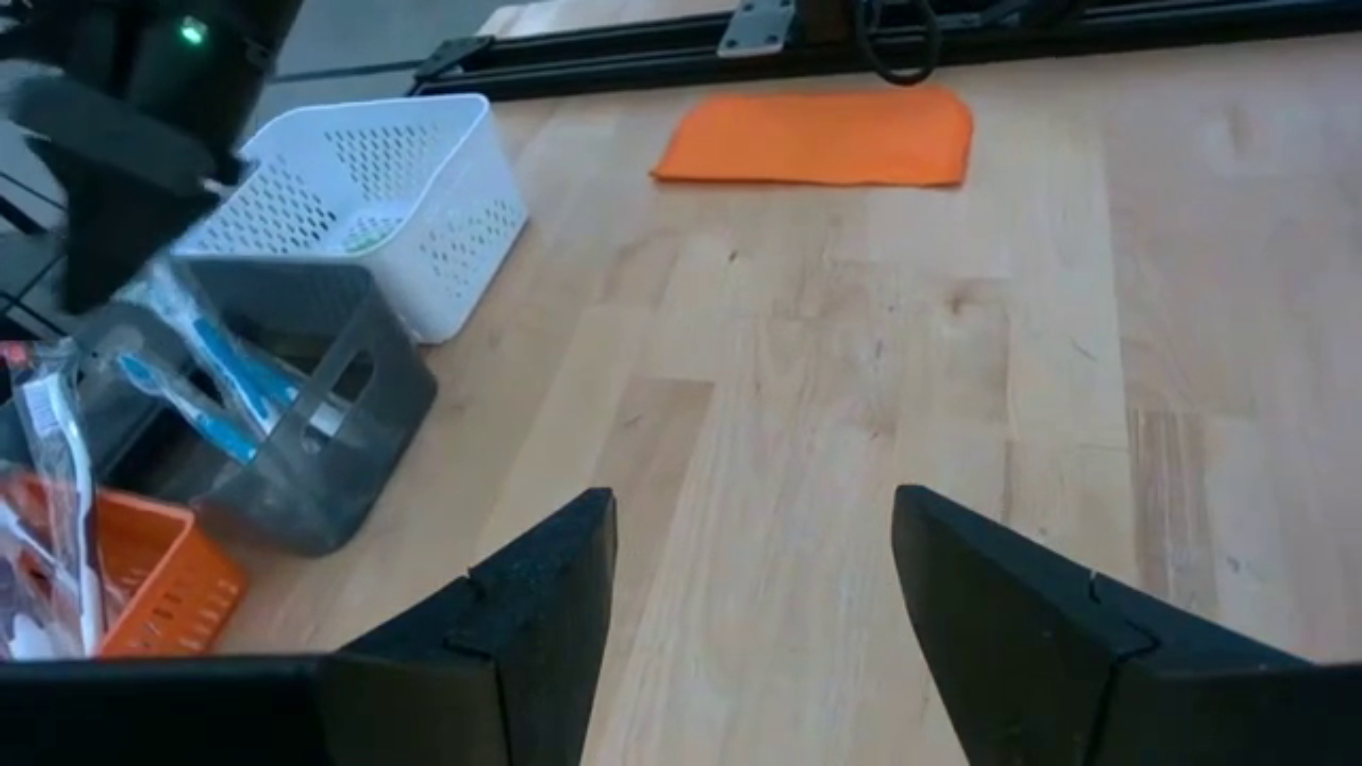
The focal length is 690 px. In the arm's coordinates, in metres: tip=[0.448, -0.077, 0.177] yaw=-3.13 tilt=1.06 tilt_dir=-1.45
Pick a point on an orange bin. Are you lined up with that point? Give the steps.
Orange bin: at (173, 571)
Spot straight below the gripper: (815, 760)
Error right in the picture ≈ -0.276 m
Error up in the picture ≈ 0.080 m
Picture right, in the arm's axes = (cos(yaw), sin(yaw)) = (cos(-3.13), sin(-3.13)) = (-1.000, -0.012)
Picture up, in the arm's axes = (-sin(yaw), cos(yaw)) = (0.012, -1.000)
Move = error right × picture right + error up × picture up = -0.276 × (-1.000, -0.012) + 0.080 × (0.012, -1.000) = (0.277, -0.077) m
Goal = tip + move = (0.448, -0.077) + (0.277, -0.077) = (0.725, -0.154) m
Distance to move = √(0.277² + (-0.077)²) = 0.288 m
Lined up (within 0.02 m)? 0.288 ≥ 0.02, so no
